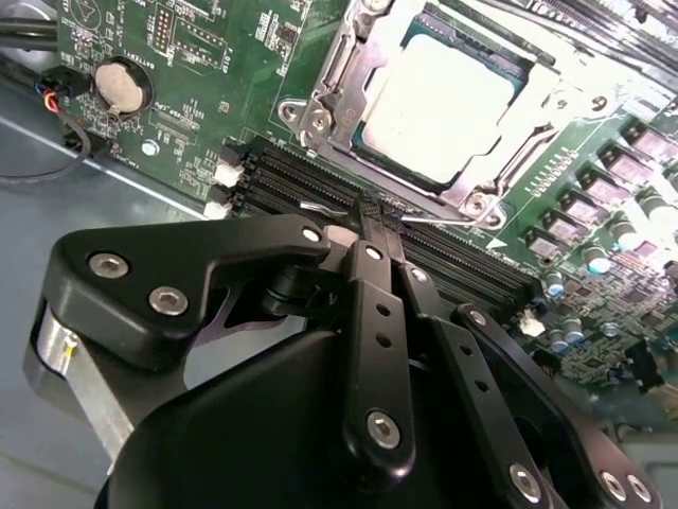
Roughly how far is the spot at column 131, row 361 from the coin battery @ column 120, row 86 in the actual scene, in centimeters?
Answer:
about 13.9 centimeters
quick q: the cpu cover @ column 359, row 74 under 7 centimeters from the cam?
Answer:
no
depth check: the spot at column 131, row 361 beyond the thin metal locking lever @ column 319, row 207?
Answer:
no
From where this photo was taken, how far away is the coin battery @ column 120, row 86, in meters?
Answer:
about 0.166 meters
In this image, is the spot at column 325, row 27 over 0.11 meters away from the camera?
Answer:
yes
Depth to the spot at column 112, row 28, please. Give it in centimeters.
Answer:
about 15.8 centimeters
